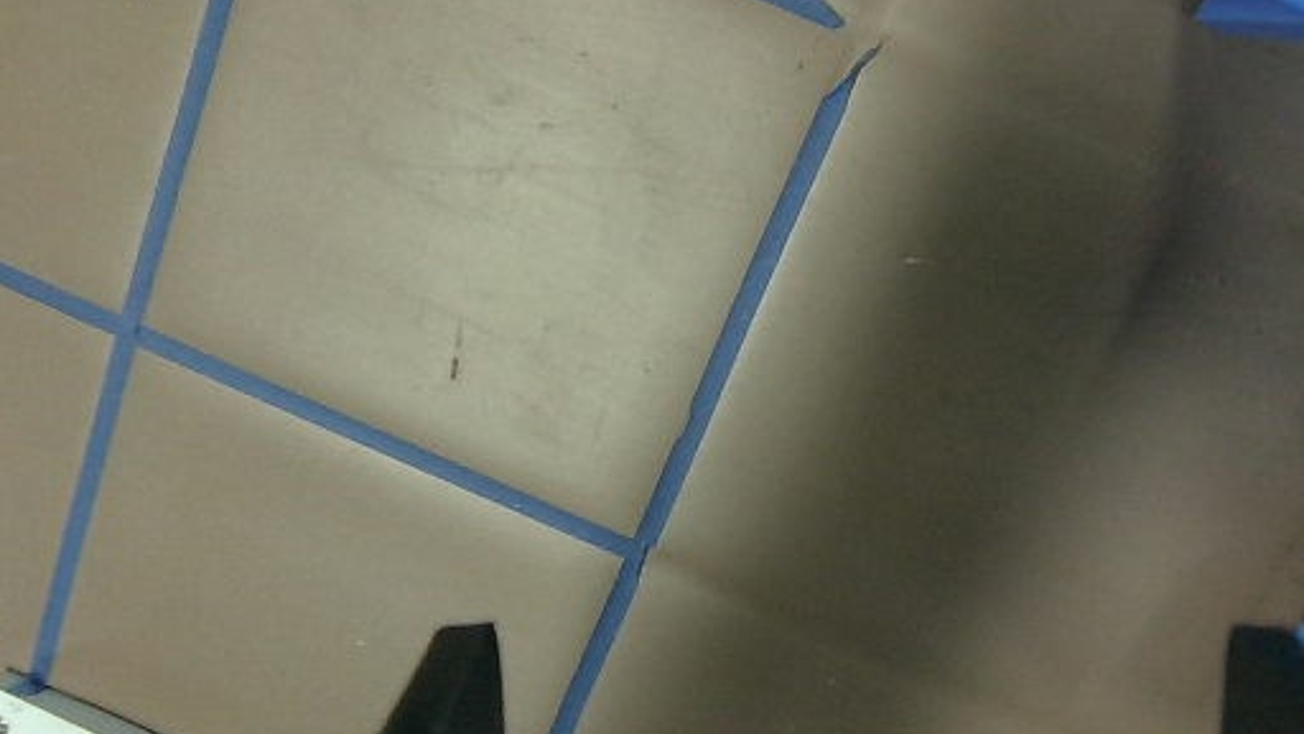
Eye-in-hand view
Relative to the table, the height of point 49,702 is 0.0 centimetres.
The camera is 45.3 centimetres above the table.
